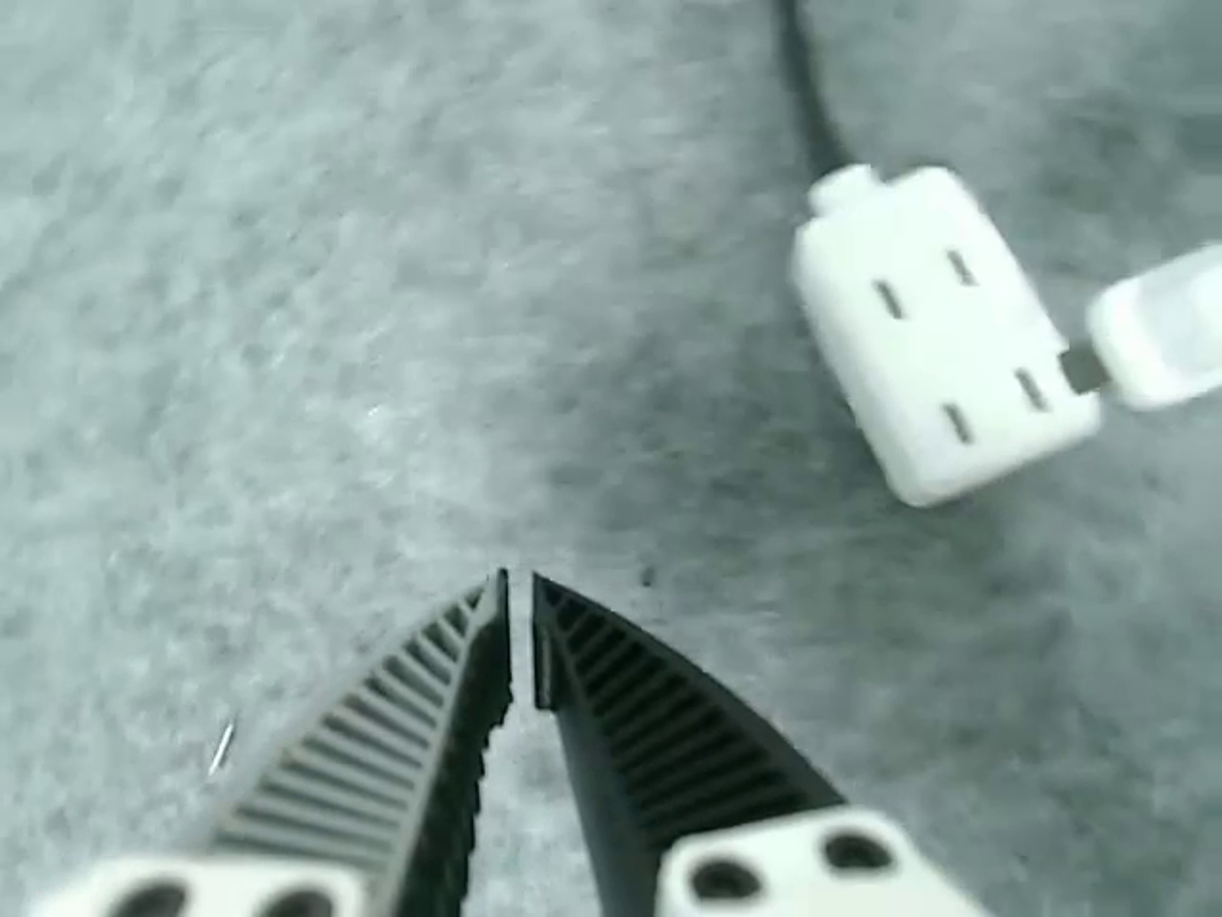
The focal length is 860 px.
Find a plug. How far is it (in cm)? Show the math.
Pixel: (1165, 335)
Opposite edges: (1147, 269), (1198, 395)
Apparent span = sqrt((1198 - 1147)^2 + (395 - 269)^2) = 136 px
Real span: about 2.0 cm
Distance from the camera = focal length * real span / apparent span = 860 * 2.0 / 136 = 12.6 cm
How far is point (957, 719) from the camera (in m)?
0.149
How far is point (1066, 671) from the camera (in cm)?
14.7
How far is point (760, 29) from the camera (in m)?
0.158
